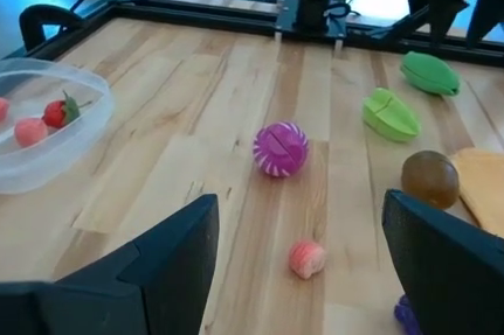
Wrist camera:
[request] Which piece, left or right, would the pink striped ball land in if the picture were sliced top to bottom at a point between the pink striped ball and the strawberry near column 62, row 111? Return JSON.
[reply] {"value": "right"}
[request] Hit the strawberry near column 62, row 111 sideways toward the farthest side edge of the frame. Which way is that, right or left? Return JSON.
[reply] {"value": "right"}
